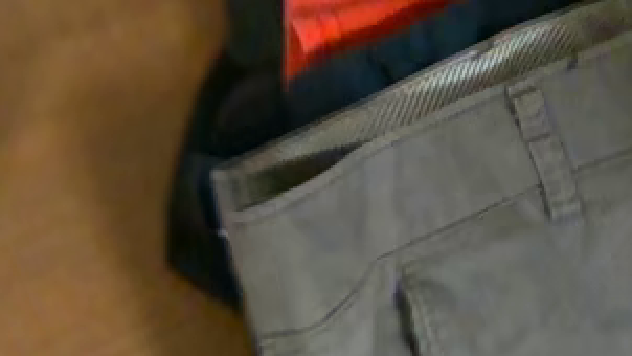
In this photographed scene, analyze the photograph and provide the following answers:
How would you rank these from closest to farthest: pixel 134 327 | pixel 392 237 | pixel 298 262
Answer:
pixel 298 262 < pixel 392 237 < pixel 134 327

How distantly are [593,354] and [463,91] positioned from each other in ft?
0.321

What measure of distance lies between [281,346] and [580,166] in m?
0.122

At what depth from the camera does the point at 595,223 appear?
0.781 feet

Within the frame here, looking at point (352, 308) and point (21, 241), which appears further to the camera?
point (21, 241)

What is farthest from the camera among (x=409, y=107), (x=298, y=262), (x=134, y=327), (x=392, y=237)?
(x=134, y=327)

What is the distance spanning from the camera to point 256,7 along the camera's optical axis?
29.0 cm

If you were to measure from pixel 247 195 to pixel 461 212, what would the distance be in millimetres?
71

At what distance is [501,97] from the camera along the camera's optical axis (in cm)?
23.5

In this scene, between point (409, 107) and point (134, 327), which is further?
point (134, 327)

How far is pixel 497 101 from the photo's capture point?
0.769 feet

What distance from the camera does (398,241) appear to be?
0.689ft

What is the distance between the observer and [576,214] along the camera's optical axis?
0.237 metres

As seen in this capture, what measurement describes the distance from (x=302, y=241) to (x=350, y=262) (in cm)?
1.8

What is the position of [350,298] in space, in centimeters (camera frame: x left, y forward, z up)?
(-0.9, 19.4, -3.4)

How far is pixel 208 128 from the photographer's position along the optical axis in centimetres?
29.8

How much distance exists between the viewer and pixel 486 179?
9.08 inches

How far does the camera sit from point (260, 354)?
18.9 cm

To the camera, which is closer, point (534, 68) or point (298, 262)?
point (298, 262)

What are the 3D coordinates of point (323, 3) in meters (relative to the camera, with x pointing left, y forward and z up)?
(-0.002, 0.254, 0.065)

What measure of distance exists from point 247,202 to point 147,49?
0.437 ft

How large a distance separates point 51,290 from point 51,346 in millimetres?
22

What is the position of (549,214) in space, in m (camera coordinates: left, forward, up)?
(-0.078, 0.235, -0.012)
